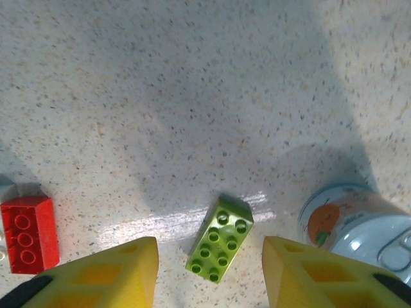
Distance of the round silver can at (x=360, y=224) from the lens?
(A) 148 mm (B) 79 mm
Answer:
(A) 148 mm
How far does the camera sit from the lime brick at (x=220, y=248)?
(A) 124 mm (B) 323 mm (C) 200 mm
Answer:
(C) 200 mm
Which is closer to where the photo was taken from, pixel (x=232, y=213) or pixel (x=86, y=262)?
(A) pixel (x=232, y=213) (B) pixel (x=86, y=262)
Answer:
(B) pixel (x=86, y=262)
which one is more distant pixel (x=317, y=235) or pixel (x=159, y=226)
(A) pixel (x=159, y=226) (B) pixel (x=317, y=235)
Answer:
(A) pixel (x=159, y=226)
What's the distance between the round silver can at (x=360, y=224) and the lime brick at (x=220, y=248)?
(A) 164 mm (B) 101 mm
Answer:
(B) 101 mm
